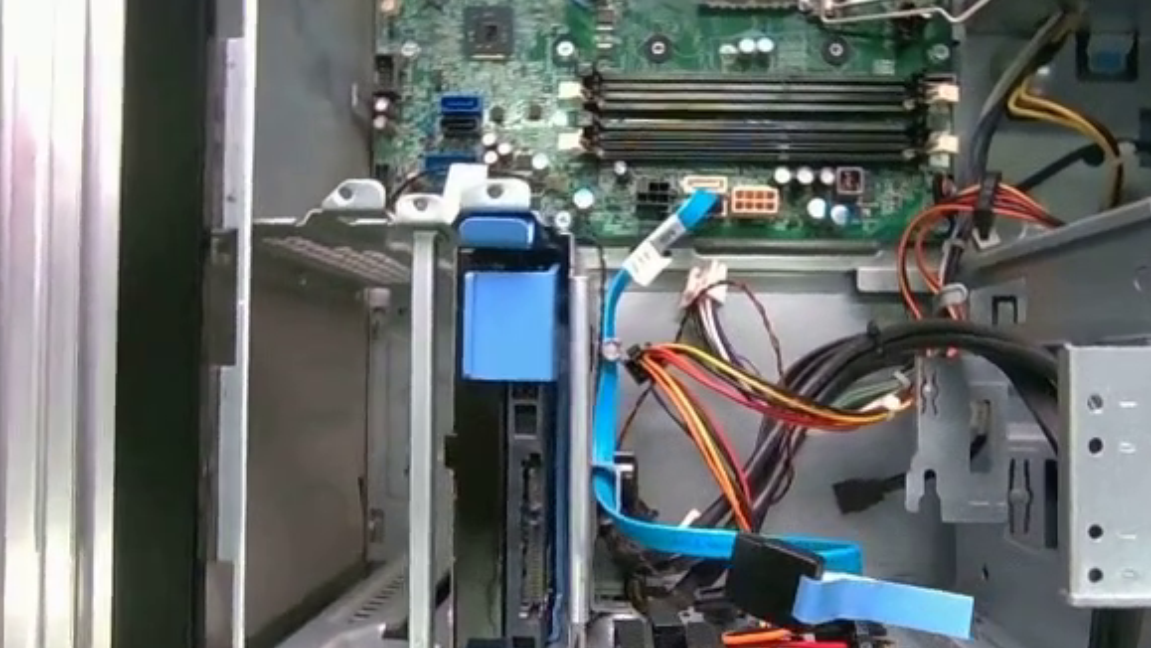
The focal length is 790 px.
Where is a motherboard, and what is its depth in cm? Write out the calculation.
Pixel: (631, 38)
Opposite edges: (376, 55), (951, 55)
Apparent size = 951 - 376 = 575 px
Physical size: about 24.2 cm
Depth = focal length * physical size / apparent size = 790 * 24.2 / 575 = 33.2 cm
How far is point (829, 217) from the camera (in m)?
0.330
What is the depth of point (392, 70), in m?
0.329
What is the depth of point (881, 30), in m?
0.333
